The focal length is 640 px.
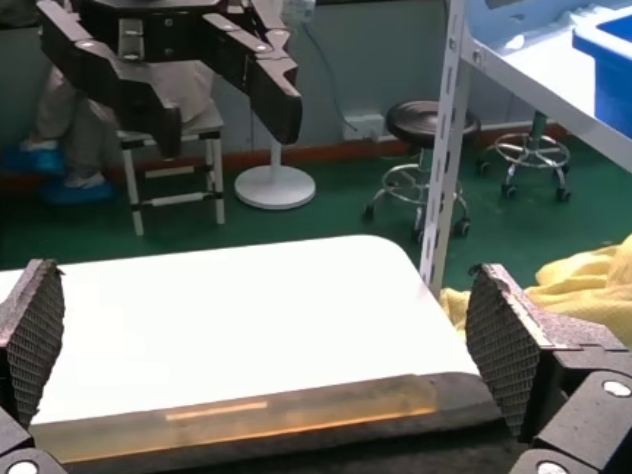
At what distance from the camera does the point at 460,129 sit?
0.724 m

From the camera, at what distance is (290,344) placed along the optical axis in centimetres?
66.7

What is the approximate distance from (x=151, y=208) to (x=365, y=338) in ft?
6.526

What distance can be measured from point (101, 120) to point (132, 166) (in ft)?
0.909

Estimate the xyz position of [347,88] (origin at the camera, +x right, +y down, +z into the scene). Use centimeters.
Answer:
(12.5, -64.1, 280.5)

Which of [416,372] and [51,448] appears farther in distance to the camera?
[416,372]

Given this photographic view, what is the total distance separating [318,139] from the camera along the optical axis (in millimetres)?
2898

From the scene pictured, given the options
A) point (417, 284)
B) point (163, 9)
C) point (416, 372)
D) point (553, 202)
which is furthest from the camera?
point (553, 202)

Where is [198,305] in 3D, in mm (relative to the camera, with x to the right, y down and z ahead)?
(-134, 77, 708)

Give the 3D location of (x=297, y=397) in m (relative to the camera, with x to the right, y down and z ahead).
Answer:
(-0.018, 0.144, 0.575)

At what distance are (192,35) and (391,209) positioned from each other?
231.9 cm

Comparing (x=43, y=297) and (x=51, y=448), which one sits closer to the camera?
(x=43, y=297)

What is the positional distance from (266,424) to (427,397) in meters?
0.150

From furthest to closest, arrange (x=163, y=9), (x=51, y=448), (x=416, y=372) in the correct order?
(x=416, y=372) → (x=51, y=448) → (x=163, y=9)

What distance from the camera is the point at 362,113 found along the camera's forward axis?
288.6cm

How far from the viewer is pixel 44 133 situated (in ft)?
7.866

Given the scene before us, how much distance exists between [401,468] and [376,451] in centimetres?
2.4

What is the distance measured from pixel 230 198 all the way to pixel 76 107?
0.706 meters

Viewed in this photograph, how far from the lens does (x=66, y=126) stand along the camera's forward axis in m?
2.400

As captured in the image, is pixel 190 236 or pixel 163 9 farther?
pixel 190 236

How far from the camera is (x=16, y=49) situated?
2287 millimetres

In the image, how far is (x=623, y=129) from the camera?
18.16 inches

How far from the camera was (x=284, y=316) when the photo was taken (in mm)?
704
